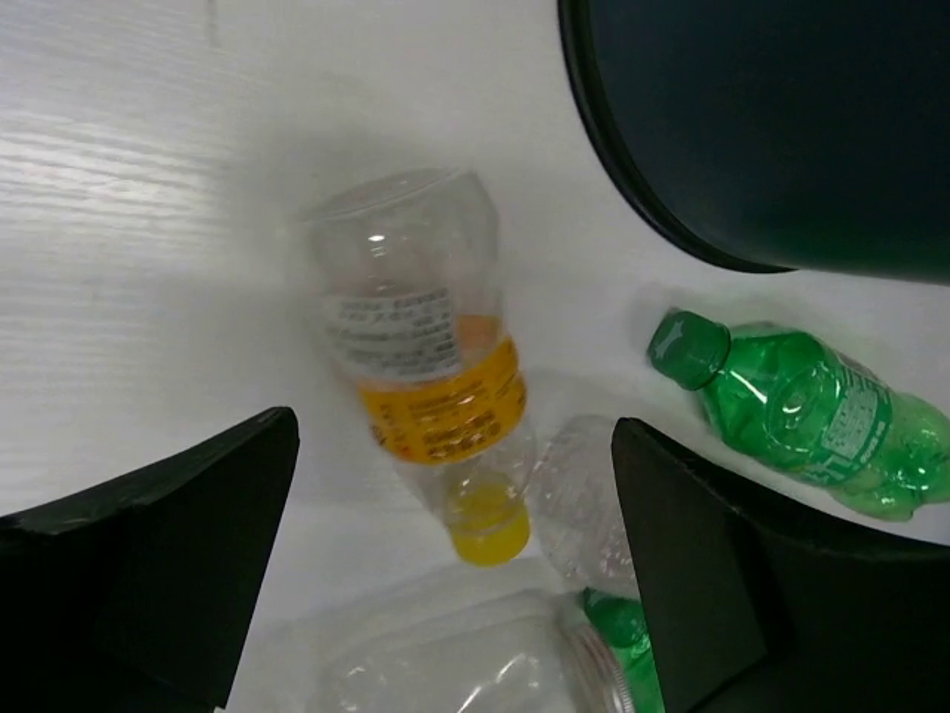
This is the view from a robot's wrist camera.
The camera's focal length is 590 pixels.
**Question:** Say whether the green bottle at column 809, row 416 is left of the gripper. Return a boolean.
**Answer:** False

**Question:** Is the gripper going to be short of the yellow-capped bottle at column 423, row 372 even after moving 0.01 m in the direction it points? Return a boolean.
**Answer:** True

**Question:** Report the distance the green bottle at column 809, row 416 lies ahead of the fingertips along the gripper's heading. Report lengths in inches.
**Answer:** 2.2 in

